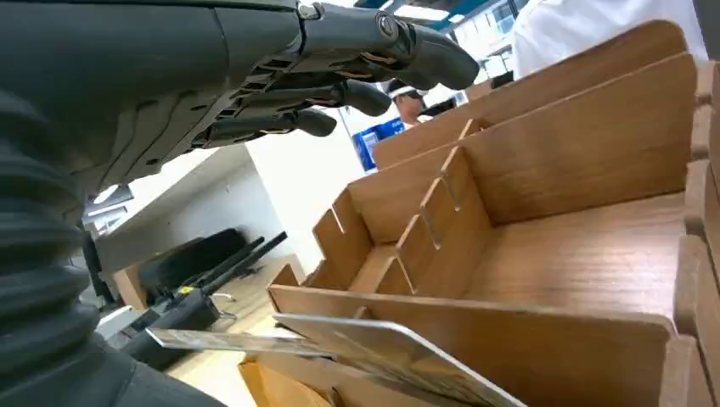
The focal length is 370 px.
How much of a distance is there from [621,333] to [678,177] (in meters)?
0.10

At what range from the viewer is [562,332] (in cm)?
8.2

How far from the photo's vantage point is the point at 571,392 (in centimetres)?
8.8

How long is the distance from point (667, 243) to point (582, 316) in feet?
0.25

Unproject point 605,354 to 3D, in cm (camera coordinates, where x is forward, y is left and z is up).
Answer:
(7.8, -5.3, -3.2)

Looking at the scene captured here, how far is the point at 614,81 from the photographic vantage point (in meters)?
0.14

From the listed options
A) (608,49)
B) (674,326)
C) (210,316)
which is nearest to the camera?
(674,326)

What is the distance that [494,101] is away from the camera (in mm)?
187

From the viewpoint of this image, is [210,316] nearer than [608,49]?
No

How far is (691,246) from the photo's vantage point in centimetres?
7.7

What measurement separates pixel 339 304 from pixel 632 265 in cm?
10.9

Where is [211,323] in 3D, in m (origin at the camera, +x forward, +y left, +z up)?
(0.410, 0.164, -0.131)

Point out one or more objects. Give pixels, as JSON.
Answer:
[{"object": "card", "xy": [381, 351]}]

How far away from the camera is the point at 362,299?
0.442 feet

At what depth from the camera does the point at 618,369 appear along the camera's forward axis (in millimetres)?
78

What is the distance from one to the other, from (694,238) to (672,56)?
3.22 inches

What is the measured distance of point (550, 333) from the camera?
0.275 ft
